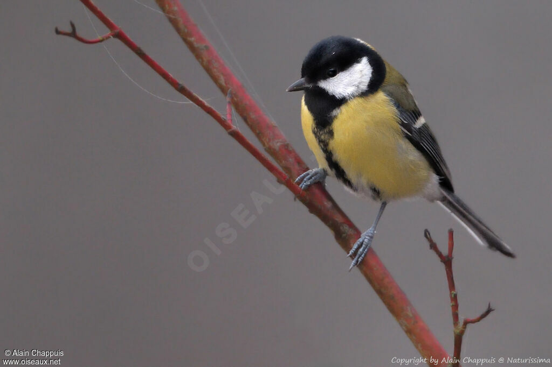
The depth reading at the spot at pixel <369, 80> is 35.9 centimetres.
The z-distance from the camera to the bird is 35.0 centimetres.
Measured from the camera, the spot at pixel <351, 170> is 35.4 centimetres away.
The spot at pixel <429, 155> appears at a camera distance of 38.0 centimetres.
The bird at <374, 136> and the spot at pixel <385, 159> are 1.2 centimetres apart.
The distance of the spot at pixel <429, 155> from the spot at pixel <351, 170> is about 4.8 centimetres.
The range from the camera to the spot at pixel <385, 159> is 35.5 centimetres.
